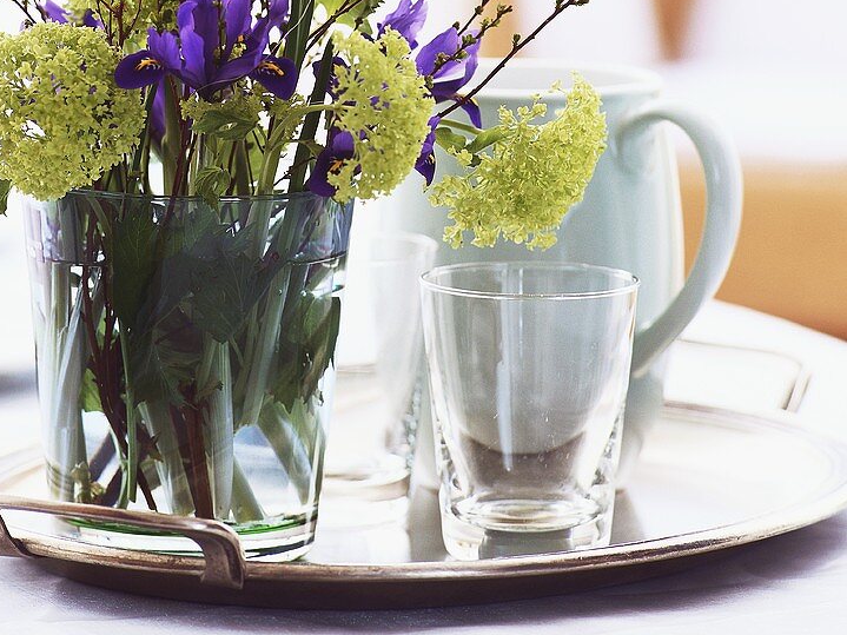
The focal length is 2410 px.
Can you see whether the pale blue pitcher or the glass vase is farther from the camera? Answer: the pale blue pitcher
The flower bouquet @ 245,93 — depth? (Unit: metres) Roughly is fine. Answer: 0.80 m
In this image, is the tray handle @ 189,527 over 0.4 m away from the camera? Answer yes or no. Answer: yes
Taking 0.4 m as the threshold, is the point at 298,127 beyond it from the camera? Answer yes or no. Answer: yes
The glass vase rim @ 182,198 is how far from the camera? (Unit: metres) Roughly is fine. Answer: 0.81 m
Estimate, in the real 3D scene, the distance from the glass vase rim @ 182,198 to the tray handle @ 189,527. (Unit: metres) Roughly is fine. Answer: 0.11 m
